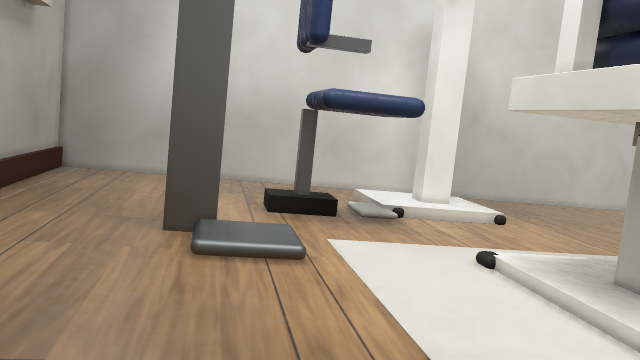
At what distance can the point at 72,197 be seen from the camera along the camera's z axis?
229.8 centimetres

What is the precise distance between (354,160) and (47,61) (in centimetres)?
191.3

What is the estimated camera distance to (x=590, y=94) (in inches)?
51.37

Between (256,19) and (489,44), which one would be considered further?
(489,44)

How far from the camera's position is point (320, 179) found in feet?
11.765

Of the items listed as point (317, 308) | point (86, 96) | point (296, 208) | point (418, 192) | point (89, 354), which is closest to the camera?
point (89, 354)

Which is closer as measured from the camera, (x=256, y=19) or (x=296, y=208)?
(x=296, y=208)

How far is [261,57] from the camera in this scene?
134.50 inches

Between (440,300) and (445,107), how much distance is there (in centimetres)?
163.4

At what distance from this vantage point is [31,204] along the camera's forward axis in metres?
2.067

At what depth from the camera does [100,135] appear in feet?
10.806

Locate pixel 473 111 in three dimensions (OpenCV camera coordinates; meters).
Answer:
(1.062, -0.474, 3.730)

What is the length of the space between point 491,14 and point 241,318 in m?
3.193

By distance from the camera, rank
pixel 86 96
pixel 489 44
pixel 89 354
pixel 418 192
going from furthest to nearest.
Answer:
1. pixel 489 44
2. pixel 86 96
3. pixel 418 192
4. pixel 89 354

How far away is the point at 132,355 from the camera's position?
3.007ft

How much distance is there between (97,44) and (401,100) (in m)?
2.062

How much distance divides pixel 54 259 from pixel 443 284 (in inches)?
41.52

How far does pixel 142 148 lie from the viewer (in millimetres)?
3349

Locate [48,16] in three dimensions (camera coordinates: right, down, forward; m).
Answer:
(-1.453, -0.875, 2.887)

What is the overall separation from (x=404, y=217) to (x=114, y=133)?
6.095ft

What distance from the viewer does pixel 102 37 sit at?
322.8cm

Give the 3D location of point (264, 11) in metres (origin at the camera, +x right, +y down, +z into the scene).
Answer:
(-0.348, -1.058, 3.385)

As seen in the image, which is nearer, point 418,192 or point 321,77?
point 418,192
